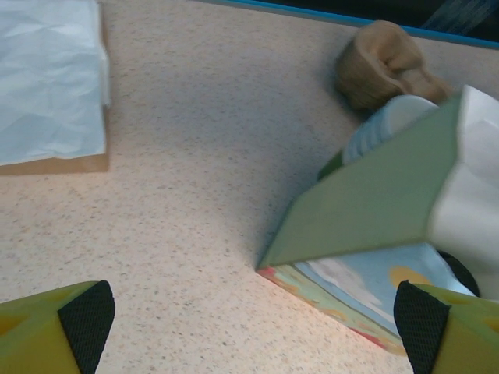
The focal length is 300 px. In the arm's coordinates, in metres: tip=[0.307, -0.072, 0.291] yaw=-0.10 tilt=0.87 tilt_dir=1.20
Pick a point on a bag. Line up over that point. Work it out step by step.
Bag: pixel (375, 195)
Spot straight below the gripper: (179, 298)
Offset right in the picture ≈ 0.110 m
Offset up in the picture ≈ 0.067 m
Picture right, in the arm's axes = (cos(yaw), sin(yaw)) = (cos(-0.10), sin(-0.10)) = (0.995, -0.100)
Picture up, in the arm's axes = (-sin(yaw), cos(yaw)) = (0.100, 0.995)
Move = offset right · picture right + offset up · picture up = 0.110 · (0.995, -0.100) + 0.067 · (0.100, 0.995) = (0.116, 0.056) m
Target = tip + move = (0.307, -0.072) + (0.116, 0.056) = (0.423, -0.016) m
Length of the move = √(0.116² + 0.056²) = 0.129 m
Lined up to begin with (within 0.02 m)? 0.129 ≥ 0.02, so no
